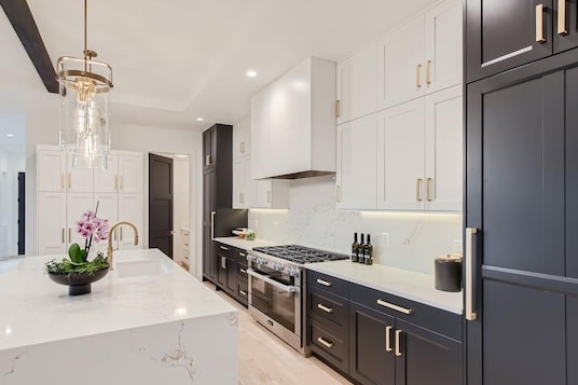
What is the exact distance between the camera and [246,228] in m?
5.43

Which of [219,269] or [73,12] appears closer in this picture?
[73,12]

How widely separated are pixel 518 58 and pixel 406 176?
3.35 ft

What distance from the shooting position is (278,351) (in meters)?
3.04

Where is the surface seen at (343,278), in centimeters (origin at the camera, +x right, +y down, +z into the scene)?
(41, 65, 246)

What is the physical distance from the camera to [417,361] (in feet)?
6.34

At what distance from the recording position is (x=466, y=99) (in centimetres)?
167

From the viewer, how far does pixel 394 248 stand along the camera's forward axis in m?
2.75

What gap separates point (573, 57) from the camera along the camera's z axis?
1293mm

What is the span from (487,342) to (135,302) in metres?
1.68

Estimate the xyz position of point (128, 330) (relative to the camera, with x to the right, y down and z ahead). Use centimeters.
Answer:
(-60, 52, 118)

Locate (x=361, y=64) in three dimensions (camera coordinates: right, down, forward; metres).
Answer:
(0.60, -1.06, 2.75)

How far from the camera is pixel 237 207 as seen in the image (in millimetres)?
5037

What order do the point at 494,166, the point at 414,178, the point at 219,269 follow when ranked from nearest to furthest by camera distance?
the point at 494,166
the point at 414,178
the point at 219,269

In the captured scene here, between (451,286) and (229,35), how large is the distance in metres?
2.58

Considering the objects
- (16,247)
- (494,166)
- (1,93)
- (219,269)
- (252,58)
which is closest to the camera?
(494,166)

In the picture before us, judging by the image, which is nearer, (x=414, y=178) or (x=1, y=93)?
(x=414, y=178)

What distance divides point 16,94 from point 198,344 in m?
4.02

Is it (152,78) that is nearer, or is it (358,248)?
(358,248)

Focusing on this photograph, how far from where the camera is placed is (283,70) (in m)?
3.21

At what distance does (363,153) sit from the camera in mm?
2718

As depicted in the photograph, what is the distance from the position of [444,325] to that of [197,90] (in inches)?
137

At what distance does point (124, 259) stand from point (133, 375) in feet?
5.94
